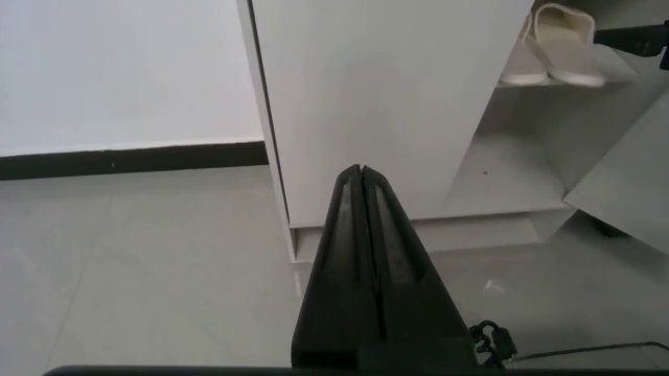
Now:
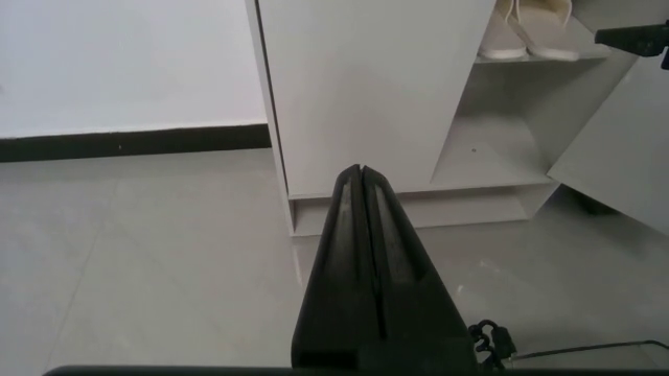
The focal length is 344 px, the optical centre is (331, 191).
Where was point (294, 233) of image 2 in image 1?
[295, 259]
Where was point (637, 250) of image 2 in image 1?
[657, 277]
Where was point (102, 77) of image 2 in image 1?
[93, 95]
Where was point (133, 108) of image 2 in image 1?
[125, 125]
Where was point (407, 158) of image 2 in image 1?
[415, 187]
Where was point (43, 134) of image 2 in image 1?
[32, 152]
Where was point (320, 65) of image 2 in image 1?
[323, 96]
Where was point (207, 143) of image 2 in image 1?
[204, 161]
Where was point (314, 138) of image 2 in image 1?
[316, 169]
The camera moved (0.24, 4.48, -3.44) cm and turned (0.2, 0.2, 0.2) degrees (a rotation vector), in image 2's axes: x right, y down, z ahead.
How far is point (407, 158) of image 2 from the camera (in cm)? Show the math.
Match in image 1: (415, 187)
Lens distortion: small
Corrected for the turn = (415, 187) rotated by (-0.2, -0.2, -0.2) degrees = (414, 188)
Parallax in y = 188 - 158 = 30 px
Pixels from centre = 188 - 191 = -3 px
Depth = (focal length * move down - pixels from centre * move ahead) / parallax = (344 * 4.48 - (-3) * (-3.44)) / 30 = (1541.12 - 10.32) / 30 = 1530.8 / 30 = 51.0 cm
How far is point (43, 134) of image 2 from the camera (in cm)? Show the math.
Match in image 1: (32, 152)
Lens distortion: small
Corrected for the turn = (32, 152) rotated by (-0.2, -0.2, -0.2) degrees = (30, 154)
Parallax in y = 154 - 134 = 20 px
Pixels from centre = 154 - 191 = -37 px
Depth = (focal length * move down - pixels from centre * move ahead) / parallax = (344 * 4.48 - (-37) * (-3.44)) / 20 = (1541.12 - 127.28) / 20 = 1413.84 / 20 = 70.7 cm
